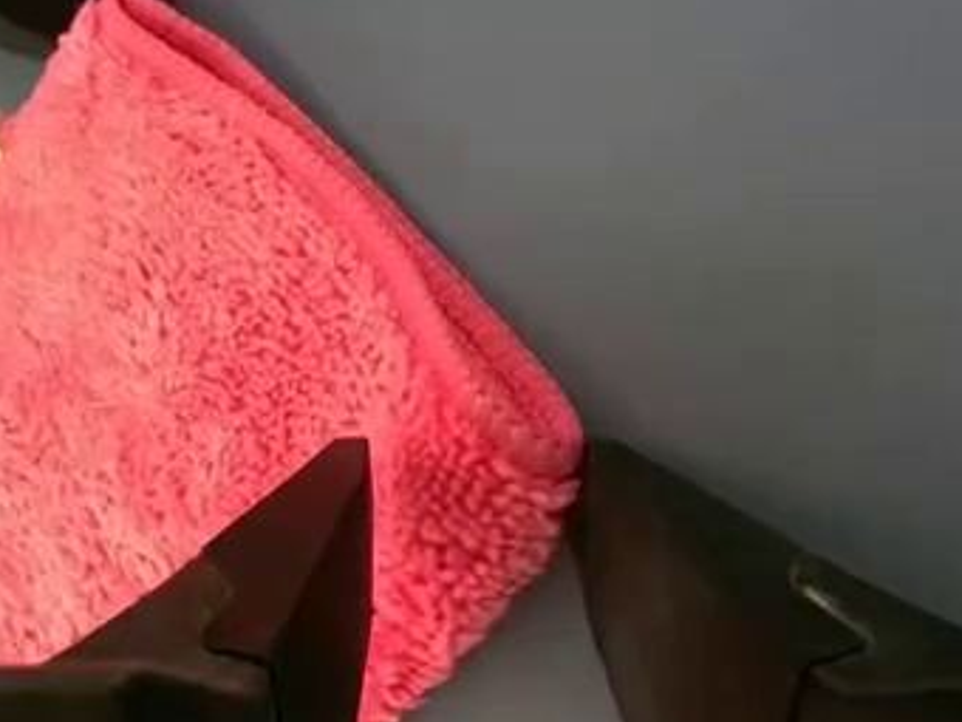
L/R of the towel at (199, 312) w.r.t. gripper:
Left.
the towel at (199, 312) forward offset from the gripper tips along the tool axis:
0.034 m.
